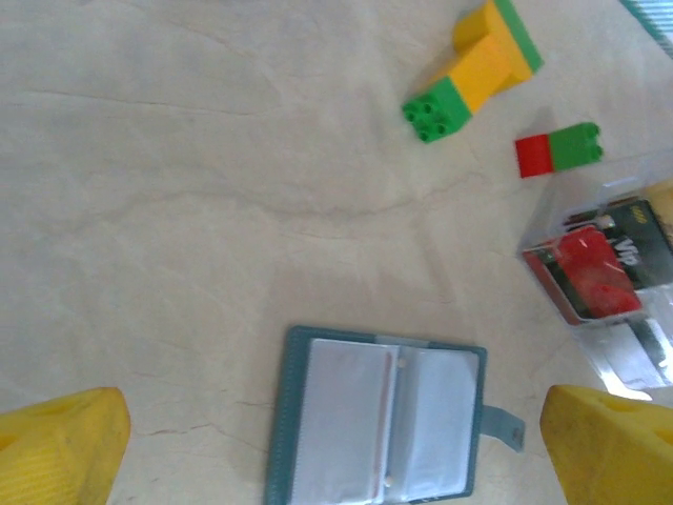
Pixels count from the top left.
The yellow-and-green block at pixel (498, 58) left of the gripper? no
What is the depth gap between the gripper fingertips and the small red-and-green block at pixel (569, 147), along the approach direction only? Tell me briefly. Something like 253 mm.
How far across, left or right, is the small red-and-green block at pixel (569, 147) from the jaws? Tell me briefly. Around 185 mm right.
How much more must the gripper move forward for its fingers to be level with the yellow-and-green block at pixel (498, 58)? Answer in a sentence. That'd be 248 mm.
